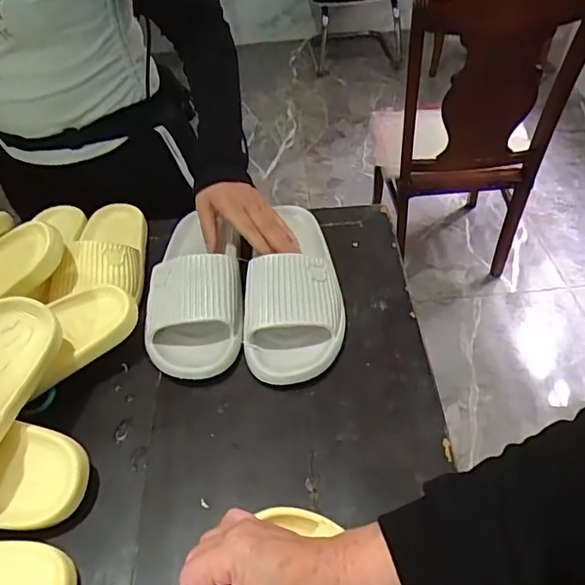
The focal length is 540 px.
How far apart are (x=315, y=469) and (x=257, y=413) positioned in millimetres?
80

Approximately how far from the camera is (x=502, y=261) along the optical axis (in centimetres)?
194.7

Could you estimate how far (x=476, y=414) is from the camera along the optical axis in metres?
1.560

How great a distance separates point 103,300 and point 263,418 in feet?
0.717

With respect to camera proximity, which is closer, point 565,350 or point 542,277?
point 565,350

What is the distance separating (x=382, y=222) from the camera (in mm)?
738

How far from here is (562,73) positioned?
4.769 feet

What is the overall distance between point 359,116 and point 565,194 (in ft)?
3.208

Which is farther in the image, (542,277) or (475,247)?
(475,247)

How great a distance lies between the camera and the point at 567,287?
1879 mm

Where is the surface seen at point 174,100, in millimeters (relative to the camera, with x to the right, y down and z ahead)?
(-198, -324, 910)

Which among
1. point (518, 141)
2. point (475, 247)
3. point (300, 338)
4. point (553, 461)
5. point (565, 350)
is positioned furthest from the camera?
point (475, 247)

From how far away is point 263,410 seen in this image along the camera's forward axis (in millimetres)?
535

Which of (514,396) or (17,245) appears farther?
(514,396)

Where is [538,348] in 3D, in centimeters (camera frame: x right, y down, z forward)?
(78.3, 17.9, 172.0)

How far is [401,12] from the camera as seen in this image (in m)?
2.594

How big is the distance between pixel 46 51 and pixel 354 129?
1940 mm

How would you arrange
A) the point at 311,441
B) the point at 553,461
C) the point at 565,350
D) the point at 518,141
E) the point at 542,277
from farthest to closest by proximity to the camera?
the point at 542,277 → the point at 565,350 → the point at 518,141 → the point at 311,441 → the point at 553,461

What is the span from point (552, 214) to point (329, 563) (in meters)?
2.175

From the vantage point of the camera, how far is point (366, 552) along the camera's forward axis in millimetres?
337

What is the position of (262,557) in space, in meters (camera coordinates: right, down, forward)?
(-0.019, 0.164, 0.334)

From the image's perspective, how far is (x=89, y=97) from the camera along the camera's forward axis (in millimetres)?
765

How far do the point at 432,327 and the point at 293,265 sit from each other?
4.186 feet
